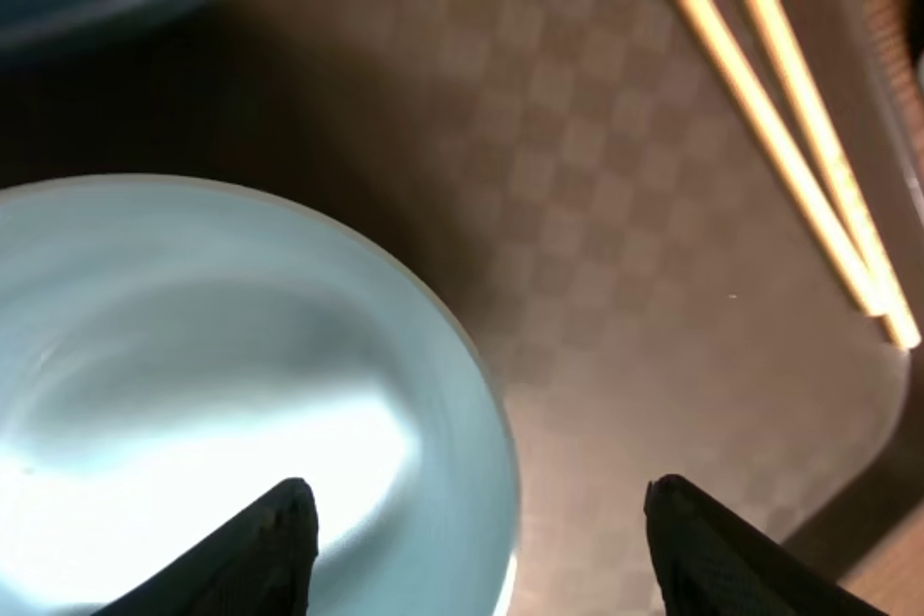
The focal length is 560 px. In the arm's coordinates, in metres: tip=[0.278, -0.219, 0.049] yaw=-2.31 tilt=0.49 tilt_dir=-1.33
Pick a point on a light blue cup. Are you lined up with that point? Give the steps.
Light blue cup: at (192, 349)
Going straight down, the gripper lands at: (429, 438)
Offset right in the image: about -0.053 m
Offset up in the image: about 0.022 m
Image right, in the arm's axes = (cos(yaw), sin(yaw)) = (cos(-2.31), sin(-2.31)) = (-0.674, -0.739)
Image up, in the arm's axes = (-sin(yaw), cos(yaw)) = (0.739, -0.674)
Move = offset right * image right + offset up * image up = -0.053 * (-0.674, -0.739) + 0.022 * (0.739, -0.674) = (0.052, 0.024) m
Target = tip + move = (0.278, -0.219) + (0.052, 0.024) = (0.330, -0.195) m
Distance to move = sqrt(0.052^2 + 0.024^2) = 0.057 m
Lined up (within 0.02 m)? 0.057 >= 0.02, so no
